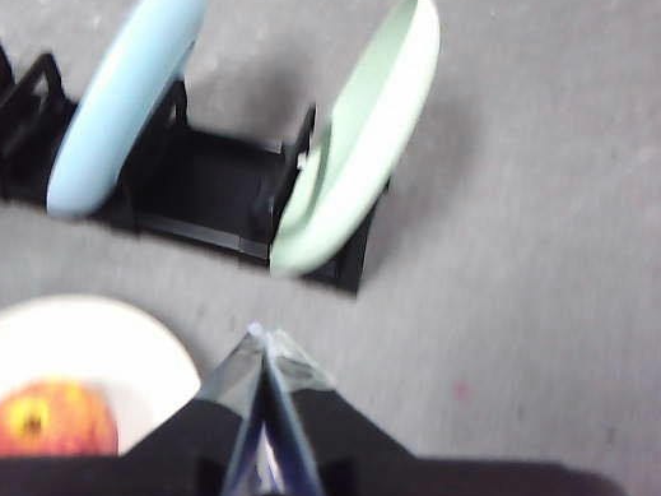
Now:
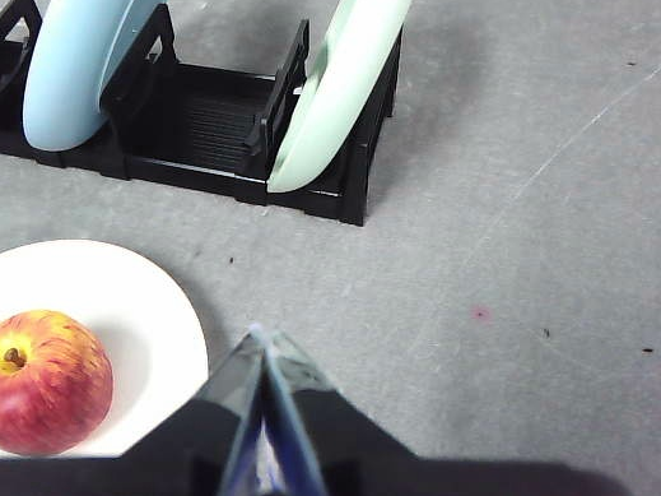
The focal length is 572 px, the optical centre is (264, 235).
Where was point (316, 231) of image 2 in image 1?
[313, 300]
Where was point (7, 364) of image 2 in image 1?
[26, 427]
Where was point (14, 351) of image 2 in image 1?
[33, 417]
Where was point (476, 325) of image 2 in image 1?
[456, 403]
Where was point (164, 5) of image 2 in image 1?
[181, 77]
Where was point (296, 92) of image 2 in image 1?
[299, 165]
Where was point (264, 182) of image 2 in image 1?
[266, 253]
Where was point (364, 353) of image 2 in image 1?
hidden
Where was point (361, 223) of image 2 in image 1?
[355, 296]
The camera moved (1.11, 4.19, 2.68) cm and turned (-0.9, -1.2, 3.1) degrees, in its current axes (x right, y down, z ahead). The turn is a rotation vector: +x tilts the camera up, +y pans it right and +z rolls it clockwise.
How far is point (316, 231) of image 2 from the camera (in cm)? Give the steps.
Match in image 1: (313, 300)
Lens distortion: small
With the camera's turn undone = (313, 300) rotated by (0.9, 1.2, -3.1) degrees = (328, 288)
Disparity in y = 288 − 231 = 57 px
Pixels from centre = 288 − 235 = 53 px
Depth = (focal length × move down − pixels from centre × move ahead) ÷ disparity = (572 × 4.19 − 53 × 2.68) ÷ 57 = (2396.68 − 142.04) ÷ 57 = 2254.64 ÷ 57 = 39.6 cm
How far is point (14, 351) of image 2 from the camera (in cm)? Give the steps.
Match in image 1: (33, 417)
Lens distortion: small
With the camera's turn undone = (33, 417) rotated by (0.9, 1.2, -3.1) degrees = (58, 417)
Disparity in y = 417 − 351 = 66 px
Pixels from centre = 417 − 235 = 182 px
Depth = (focal length × move down − pixels from centre × move ahead) ÷ disparity = (572 × 4.19 − 182 × 2.68) ÷ 66 = (2396.68 − 487.76) ÷ 66 = 1908.92 ÷ 66 = 28.9 cm
